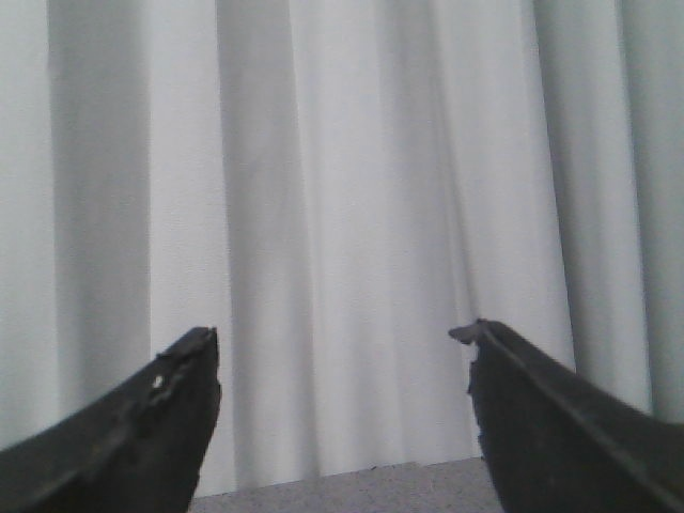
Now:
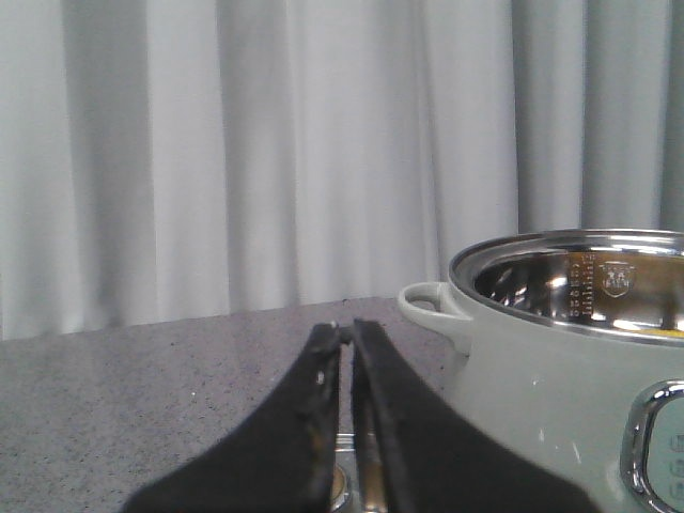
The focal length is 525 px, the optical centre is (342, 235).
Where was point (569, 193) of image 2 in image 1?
[632, 330]
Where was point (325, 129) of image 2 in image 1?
[344, 268]
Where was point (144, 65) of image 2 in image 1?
[144, 208]
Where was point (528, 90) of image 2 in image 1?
[571, 214]
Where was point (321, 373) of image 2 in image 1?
on the gripper
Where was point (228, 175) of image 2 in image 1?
[234, 325]
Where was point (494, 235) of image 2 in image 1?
hidden
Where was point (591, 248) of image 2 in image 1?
out of view
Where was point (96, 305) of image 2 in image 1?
hidden
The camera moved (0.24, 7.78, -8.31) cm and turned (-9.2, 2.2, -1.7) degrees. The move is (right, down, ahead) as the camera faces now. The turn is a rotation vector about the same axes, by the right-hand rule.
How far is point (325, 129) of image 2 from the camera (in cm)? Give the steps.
Same point in image 1: (344, 268)
Lens distortion: small
Corrected for the turn = (344, 268) rotated by (9.2, -2.2, 1.7) degrees = (324, 183)
Disparity in y = 183 - 129 = 54 px
Pixels from centre = 183 - 235 = -52 px
Depth = (focal length × move down - pixels from centre × move ahead) / disparity = (525 × 7.78 - (-52) × (-8.31)) / 54 = (4084.5 - 432.12) / 54 = 3652.38 / 54 = 67.6 cm
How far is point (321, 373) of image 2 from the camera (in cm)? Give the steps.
Same point in image 1: it moves with the camera, so can't triangulate
Depth by eye ≈ 8.7 cm
